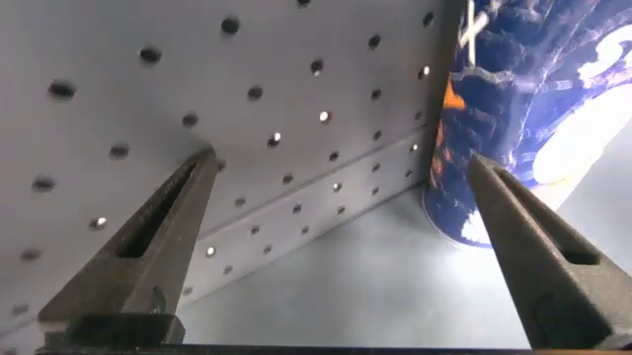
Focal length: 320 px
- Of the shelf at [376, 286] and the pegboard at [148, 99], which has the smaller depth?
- the pegboard
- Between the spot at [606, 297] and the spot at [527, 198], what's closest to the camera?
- the spot at [606, 297]
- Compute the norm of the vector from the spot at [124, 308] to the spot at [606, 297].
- 4.1 in
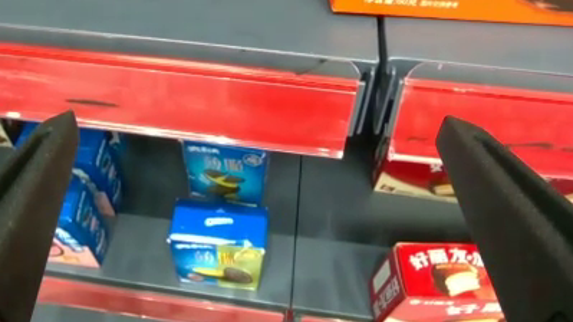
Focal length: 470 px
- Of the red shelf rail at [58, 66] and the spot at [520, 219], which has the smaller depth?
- the spot at [520, 219]
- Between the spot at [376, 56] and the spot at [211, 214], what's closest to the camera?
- the spot at [376, 56]
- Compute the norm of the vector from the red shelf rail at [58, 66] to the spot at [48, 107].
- 1.0 in
